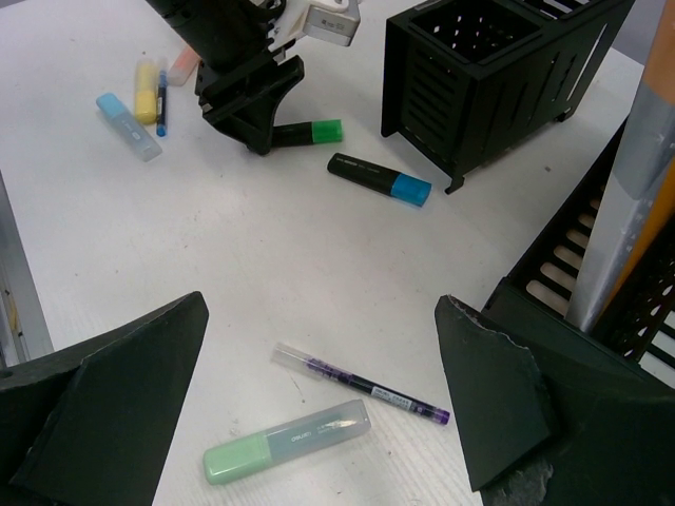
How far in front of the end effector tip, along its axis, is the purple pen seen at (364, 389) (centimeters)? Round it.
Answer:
Roughly 4 centimeters
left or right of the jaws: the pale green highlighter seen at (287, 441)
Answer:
Left
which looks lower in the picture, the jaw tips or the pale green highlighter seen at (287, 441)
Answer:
The pale green highlighter seen at (287, 441)
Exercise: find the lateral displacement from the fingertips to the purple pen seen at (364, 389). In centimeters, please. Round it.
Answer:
Right: 3 centimeters
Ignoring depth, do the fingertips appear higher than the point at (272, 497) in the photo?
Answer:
Yes
